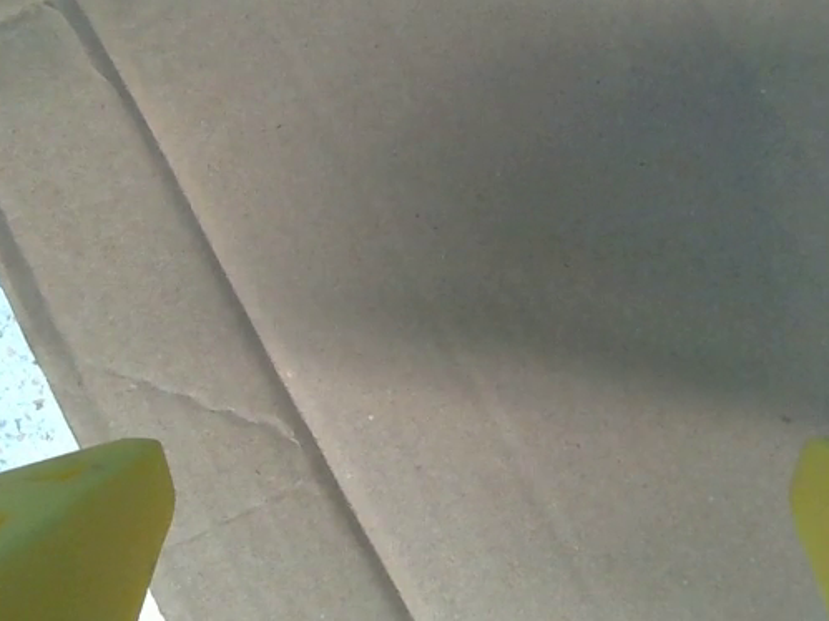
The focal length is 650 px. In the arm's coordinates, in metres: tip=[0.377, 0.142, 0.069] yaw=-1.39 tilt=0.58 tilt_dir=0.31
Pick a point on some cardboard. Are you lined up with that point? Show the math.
Cardboard: at (484, 181)
Where the gripper would land: (498, 409)
Error right in the picture: about -0.003 m
Error up in the picture: about 0.052 m
Picture right, in the arm's axes = (cos(yaw), sin(yaw)) = (cos(-1.39), sin(-1.39)) = (0.180, -0.984)
Picture up, in the arm's axes = (-sin(yaw), cos(yaw)) = (0.984, 0.180)
Move = error right * picture right + error up * picture up = -0.003 * (0.180, -0.984) + 0.052 * (0.984, 0.180) = (0.051, 0.012) m
Goal = tip + move = (0.377, 0.142) + (0.051, 0.012) = (0.428, 0.154) m
Distance to move = sqrt(0.051^2 + 0.012^2) = 0.052 m
Lined up (within 0.02 m)? 0.052 >= 0.02, so no
